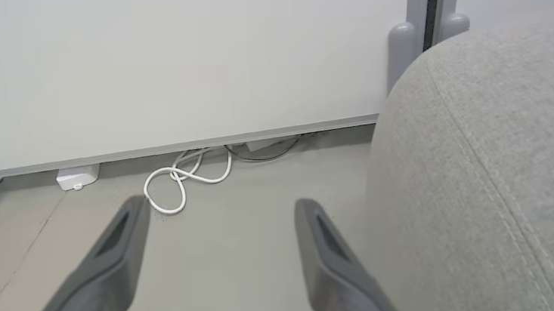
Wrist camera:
Q1. depth of the spot at pixel (70,256)
[cm] No need to be exact.
A1. The depth at the spot at pixel (70,256) is 66cm.

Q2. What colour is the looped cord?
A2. White.

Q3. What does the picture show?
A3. A gripper's two fingers point across a grey floor towards a white panel with a looped white cord at its base, beside a rounded grey fabric-covered object.

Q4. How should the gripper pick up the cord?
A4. Pinch the loose loop gently and lift slowly, without tugging on the part that runs under the panel.

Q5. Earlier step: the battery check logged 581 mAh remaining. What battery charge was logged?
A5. 581 mAh

